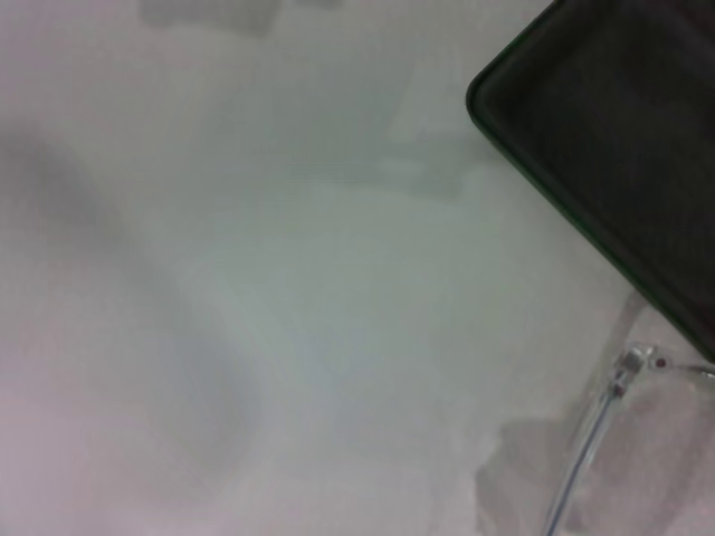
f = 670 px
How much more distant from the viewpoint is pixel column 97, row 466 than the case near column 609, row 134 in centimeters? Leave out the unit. 5.6
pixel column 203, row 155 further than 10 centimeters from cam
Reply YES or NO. YES
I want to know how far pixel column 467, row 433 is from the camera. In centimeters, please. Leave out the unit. 22.0
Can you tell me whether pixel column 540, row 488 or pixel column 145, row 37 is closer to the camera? pixel column 540, row 488
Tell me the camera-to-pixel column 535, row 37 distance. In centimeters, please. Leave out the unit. 20.5
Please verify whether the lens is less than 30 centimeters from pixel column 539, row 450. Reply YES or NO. YES
